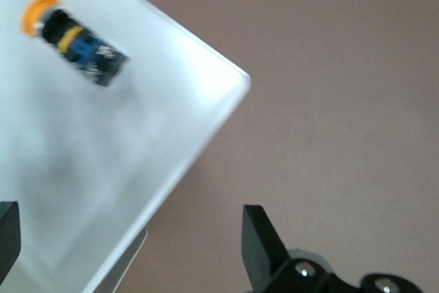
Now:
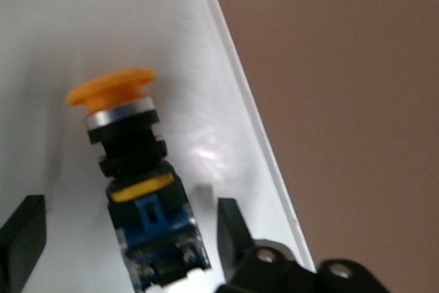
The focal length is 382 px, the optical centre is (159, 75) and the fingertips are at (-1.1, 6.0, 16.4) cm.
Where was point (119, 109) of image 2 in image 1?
[43, 14]
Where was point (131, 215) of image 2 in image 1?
[73, 53]
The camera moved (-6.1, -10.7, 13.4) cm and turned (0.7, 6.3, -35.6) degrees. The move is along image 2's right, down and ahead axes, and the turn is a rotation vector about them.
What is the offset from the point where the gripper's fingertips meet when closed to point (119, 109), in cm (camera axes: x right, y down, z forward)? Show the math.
In image 1: (43, 14)
Lens distortion: small
With the camera's turn undone = (43, 14) rotated by (-0.7, -6.3, 35.6) degrees = (57, -54)
Disparity in y = -54 - 109 = -163 px
Pixels from centre = -54 - 75 = -129 px
Depth = (focal length · move down - pixels from centre · move ahead) / disparity = (382 · (-10.7) - (-129) · 13.4) / (-163) = (-4087.4 - (-1728.6)) / (-163) = -2358.8 / (-163) = 14.5 cm
Right of the camera = (x - centre x) · depth / focal length = (119 - 159) · 14.5 / 382 = -1.5 cm
Down from the camera = (y - centre y) · depth / focal length = (109 - 75) · 14.5 / 382 = 1.3 cm
Offset = (right, down, depth) - fingertips = (-1.5, 1.3, 14.5) - (-1.1, 6.0, 16.4) = (-0.4, -4.7, -1.9) cm
Between the fingers? no
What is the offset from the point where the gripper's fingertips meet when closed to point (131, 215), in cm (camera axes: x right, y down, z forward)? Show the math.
In image 1: (73, 53)
Lens distortion: small
With the camera's turn undone = (73, 53) rotated by (-0.7, -6.3, 35.6) degrees = (59, -3)
Disparity in y = -3 - 215 = -218 px
Pixels from centre = -3 - 75 = -78 px
Depth = (focal length · move down - pixels from centre · move ahead) / disparity = (382 · (-10.7) - (-78) · 13.4) / (-218) = (-4087.4 - (-1045.2)) / (-218) = -3042.2 / (-218) = 14.0 cm
Right of the camera = (x - centre x) · depth / focal length = (131 - 159) · 14.0 / 382 = -1.0 cm
Down from the camera = (y - centre y) · depth / focal length = (215 - 75) · 14.0 / 382 = 5.1 cm
Offset = (right, down, depth) - fingertips = (-1.0, 5.1, 14.0) - (-1.1, 6.0, 16.4) = (0.1, -0.9, -2.4) cm
Between the fingers? maybe
